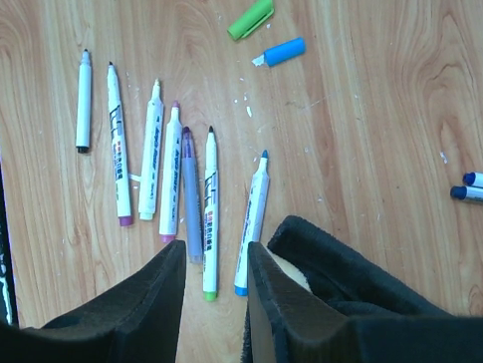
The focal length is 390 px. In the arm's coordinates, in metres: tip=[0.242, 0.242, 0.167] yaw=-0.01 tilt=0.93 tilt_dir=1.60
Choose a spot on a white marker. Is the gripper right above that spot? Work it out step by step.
White marker: at (256, 207)
Spot straight below the gripper: (234, 238)
Error right in the image ~ 0.018 m
Error up in the image ~ 0.023 m
Image right, in the arm's axes = (cos(yaw), sin(yaw)) = (cos(-0.01), sin(-0.01)) = (1.000, -0.010)
Image up, in the arm's axes = (-sin(yaw), cos(yaw)) = (0.010, 1.000)
Move = error right * image right + error up * image up = 0.018 * (1.000, -0.010) + 0.023 * (0.010, 1.000) = (0.018, 0.023) m
Target = tip + move = (0.242, 0.242) + (0.018, 0.023) = (0.260, 0.265) m
Length of the move = sqrt(0.018**2 + 0.023**2) = 0.029 m
Lined up (within 0.02 m)? 0.029 >= 0.02, so no
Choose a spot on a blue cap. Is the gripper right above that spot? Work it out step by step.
Blue cap: at (293, 48)
Spot straight below the gripper: (234, 238)
Error right in the image ~ 0.047 m
Error up in the image ~ 0.145 m
Image right, in the arm's axes = (cos(yaw), sin(yaw)) = (cos(-0.01), sin(-0.01)) = (1.000, -0.010)
Image up, in the arm's axes = (-sin(yaw), cos(yaw)) = (0.010, 1.000)
Move = error right * image right + error up * image up = 0.047 * (1.000, -0.010) + 0.145 * (0.010, 1.000) = (0.048, 0.145) m
Target = tip + move = (0.242, 0.242) + (0.048, 0.145) = (0.290, 0.387) m
Length of the move = sqrt(0.048**2 + 0.145**2) = 0.153 m
Lined up (within 0.02 m)? 0.153 >= 0.02, so no
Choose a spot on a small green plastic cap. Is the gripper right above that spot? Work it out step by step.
Small green plastic cap: at (262, 9)
Spot straight below the gripper: (234, 238)
Error right in the image ~ 0.023 m
Error up in the image ~ 0.176 m
Image right, in the arm's axes = (cos(yaw), sin(yaw)) = (cos(-0.01), sin(-0.01)) = (1.000, -0.010)
Image up, in the arm's axes = (-sin(yaw), cos(yaw)) = (0.010, 1.000)
Move = error right * image right + error up * image up = 0.023 * (1.000, -0.010) + 0.176 * (0.010, 1.000) = (0.025, 0.176) m
Target = tip + move = (0.242, 0.242) + (0.025, 0.176) = (0.267, 0.418) m
Length of the move = sqrt(0.025**2 + 0.176**2) = 0.178 m
Lined up (within 0.02 m)? 0.178 >= 0.02, so no
